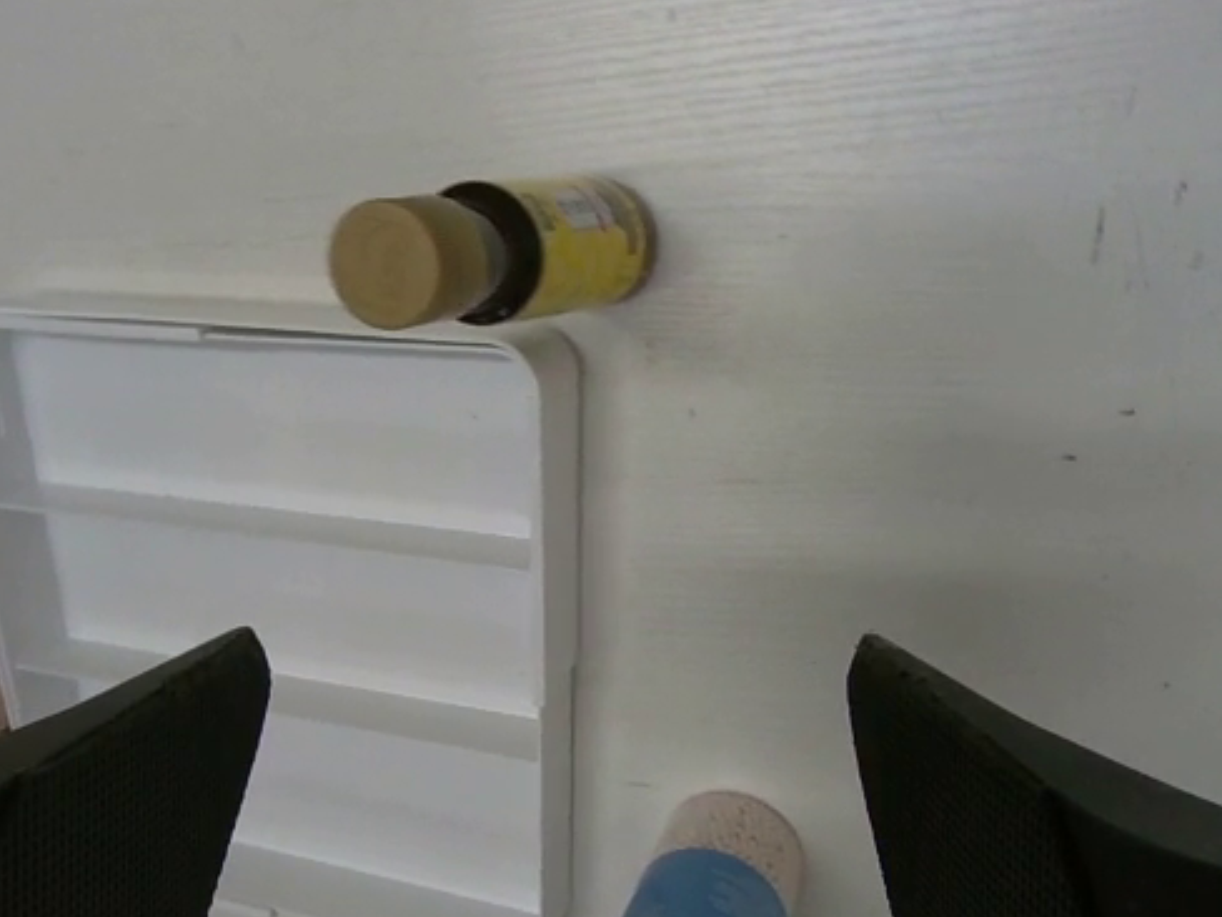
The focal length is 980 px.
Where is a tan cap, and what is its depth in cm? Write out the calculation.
Location: (409, 259)
Edges: (329, 261), (489, 261)
Span in pixels = 489 - 329 = 160 px
True span: about 3.6 cm
Distance = focal length * true span / span in pixels = 980 * 3.6 / 160 = 22.1 cm
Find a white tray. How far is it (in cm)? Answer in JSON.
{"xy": [186, 472], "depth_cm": 42.6}
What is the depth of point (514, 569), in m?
0.39
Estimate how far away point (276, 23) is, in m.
0.36
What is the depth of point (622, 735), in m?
0.41
